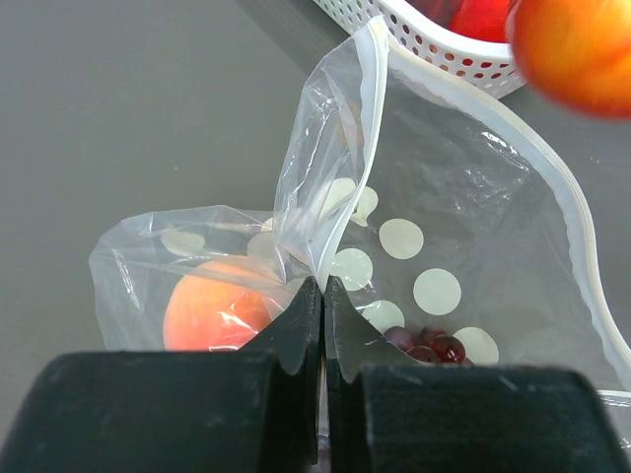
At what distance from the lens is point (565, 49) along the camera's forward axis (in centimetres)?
11.3

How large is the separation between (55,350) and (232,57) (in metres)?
0.264

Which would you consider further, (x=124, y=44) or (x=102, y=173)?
(x=124, y=44)

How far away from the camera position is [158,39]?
339mm

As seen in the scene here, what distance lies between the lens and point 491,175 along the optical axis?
0.953ft

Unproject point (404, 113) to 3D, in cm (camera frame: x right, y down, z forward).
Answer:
(6.8, -9.9, 30.8)

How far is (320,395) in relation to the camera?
0.362ft

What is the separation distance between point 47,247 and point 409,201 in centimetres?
26.7

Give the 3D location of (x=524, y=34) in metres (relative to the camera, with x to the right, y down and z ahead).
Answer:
(0.067, -0.066, 0.124)

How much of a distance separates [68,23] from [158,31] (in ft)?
0.276

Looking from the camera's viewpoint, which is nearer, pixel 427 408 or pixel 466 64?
pixel 427 408

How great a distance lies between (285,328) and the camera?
96 millimetres

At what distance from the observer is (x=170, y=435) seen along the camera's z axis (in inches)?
1.20

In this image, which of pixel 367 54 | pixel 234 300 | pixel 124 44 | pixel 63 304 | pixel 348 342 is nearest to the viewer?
pixel 348 342

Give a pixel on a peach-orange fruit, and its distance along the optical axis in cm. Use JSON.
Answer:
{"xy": [212, 310], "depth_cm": 21.1}

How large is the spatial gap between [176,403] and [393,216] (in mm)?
260

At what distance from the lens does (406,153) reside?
297mm

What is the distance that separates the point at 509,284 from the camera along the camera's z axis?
0.874 ft
